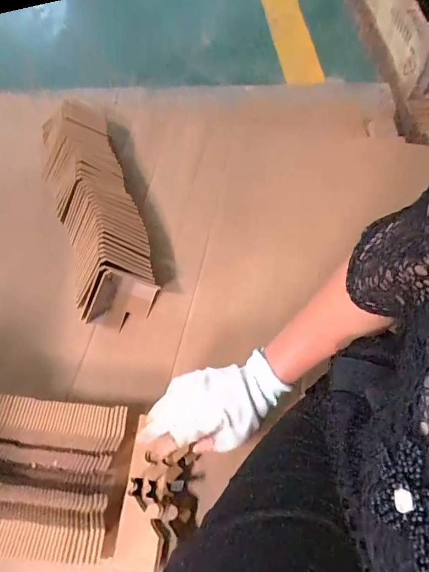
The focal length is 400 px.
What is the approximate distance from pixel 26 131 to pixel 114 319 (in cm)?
58.6

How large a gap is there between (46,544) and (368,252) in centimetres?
43.6

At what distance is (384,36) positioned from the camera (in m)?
1.226

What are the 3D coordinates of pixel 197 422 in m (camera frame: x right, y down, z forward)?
(-0.019, 0.147, 0.434)

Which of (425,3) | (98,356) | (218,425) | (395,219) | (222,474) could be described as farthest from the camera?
(425,3)

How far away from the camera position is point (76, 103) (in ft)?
2.538

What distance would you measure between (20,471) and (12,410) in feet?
0.247

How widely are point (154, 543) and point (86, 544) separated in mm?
72

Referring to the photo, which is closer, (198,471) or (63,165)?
(198,471)

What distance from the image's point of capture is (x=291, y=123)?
0.889 m

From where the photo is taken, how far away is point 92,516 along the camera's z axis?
1.466ft

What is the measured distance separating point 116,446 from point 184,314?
0.750ft

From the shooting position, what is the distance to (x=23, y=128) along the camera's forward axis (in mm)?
922

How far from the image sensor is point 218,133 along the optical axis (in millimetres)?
885

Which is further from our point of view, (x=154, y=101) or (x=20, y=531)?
(x=154, y=101)

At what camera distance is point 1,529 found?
0.442 metres

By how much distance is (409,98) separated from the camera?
861mm

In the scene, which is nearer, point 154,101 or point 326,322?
point 326,322

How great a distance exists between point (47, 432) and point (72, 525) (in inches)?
4.24

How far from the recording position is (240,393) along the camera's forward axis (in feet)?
1.469

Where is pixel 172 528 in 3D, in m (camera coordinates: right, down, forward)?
(-0.048, 0.275, 0.459)

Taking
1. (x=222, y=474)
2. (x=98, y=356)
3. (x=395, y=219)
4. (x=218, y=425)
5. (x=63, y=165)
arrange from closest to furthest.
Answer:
(x=395, y=219) < (x=218, y=425) < (x=222, y=474) < (x=98, y=356) < (x=63, y=165)

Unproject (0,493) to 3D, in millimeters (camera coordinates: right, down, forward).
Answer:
(-247, 239, 466)
